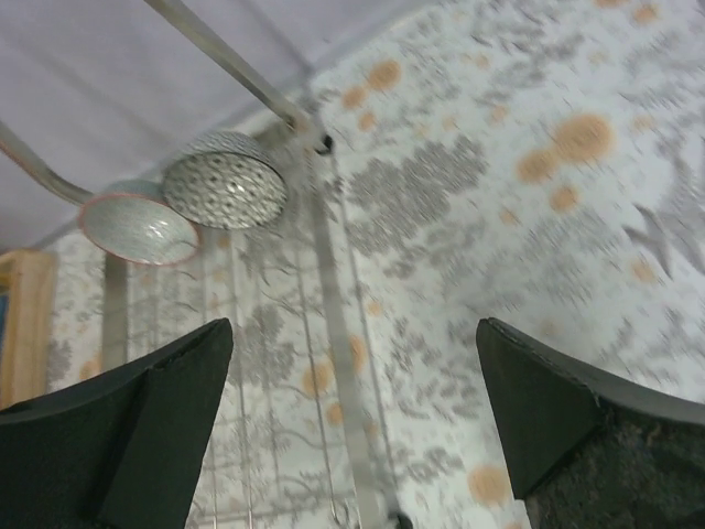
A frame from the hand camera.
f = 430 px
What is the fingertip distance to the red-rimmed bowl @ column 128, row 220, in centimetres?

41 cm

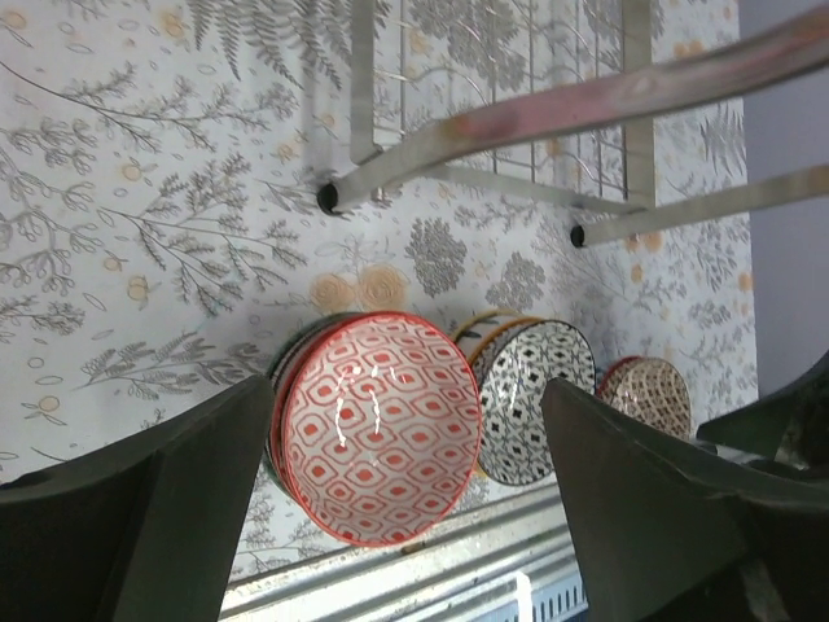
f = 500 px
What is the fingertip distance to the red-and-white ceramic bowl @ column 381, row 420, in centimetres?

17 cm

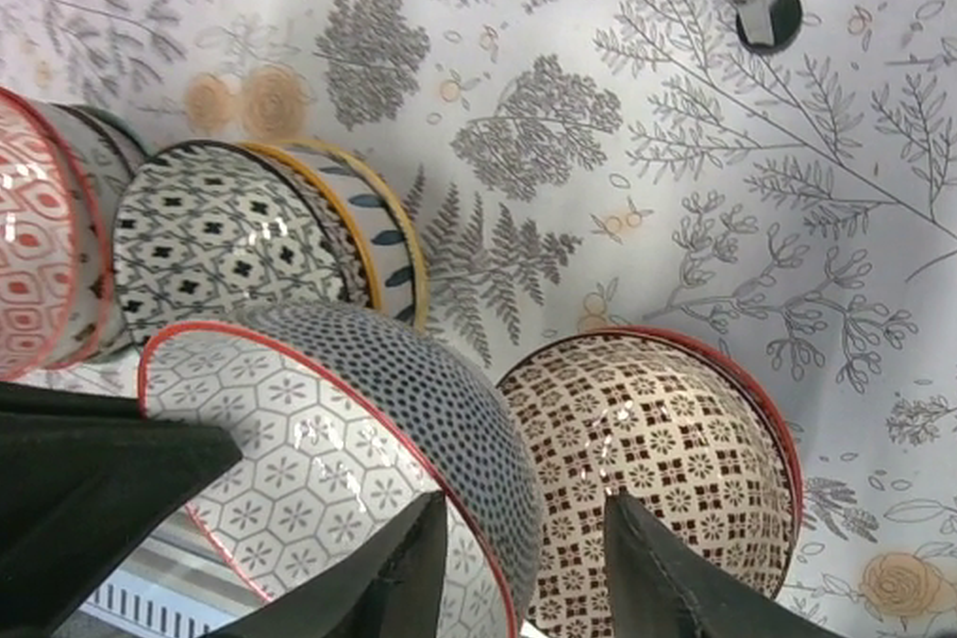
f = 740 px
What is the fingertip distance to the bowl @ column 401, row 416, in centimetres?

3 cm

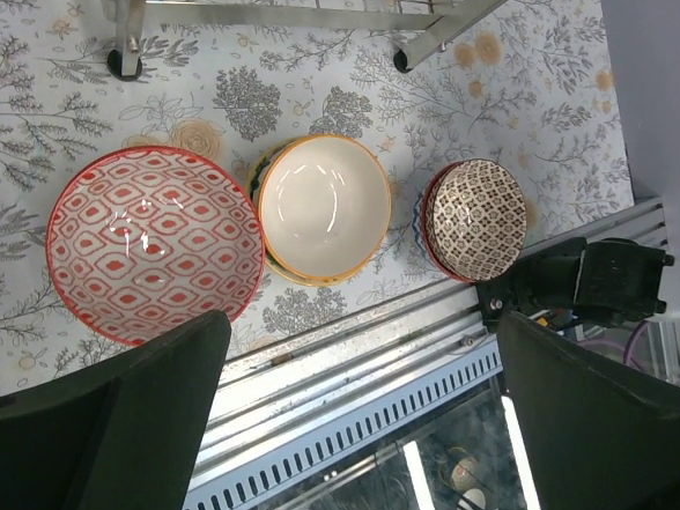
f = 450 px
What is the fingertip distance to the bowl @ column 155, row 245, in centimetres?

21 cm

